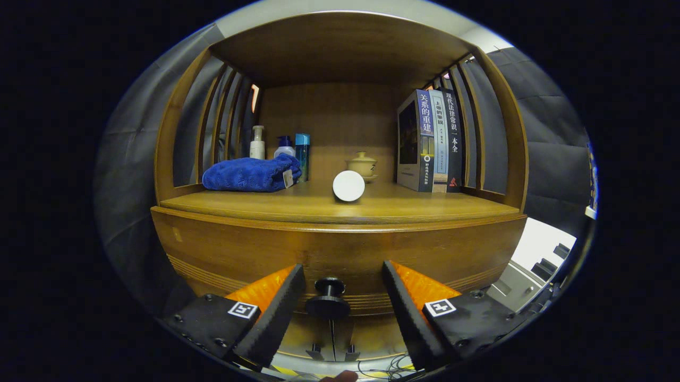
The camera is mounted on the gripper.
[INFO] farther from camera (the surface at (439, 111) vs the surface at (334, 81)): the surface at (334, 81)
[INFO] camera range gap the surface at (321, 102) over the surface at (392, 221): 333 mm
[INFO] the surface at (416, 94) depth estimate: 283 mm
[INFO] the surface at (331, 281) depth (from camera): 146 mm
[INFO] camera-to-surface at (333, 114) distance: 495 mm
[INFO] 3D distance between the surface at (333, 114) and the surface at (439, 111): 330 mm
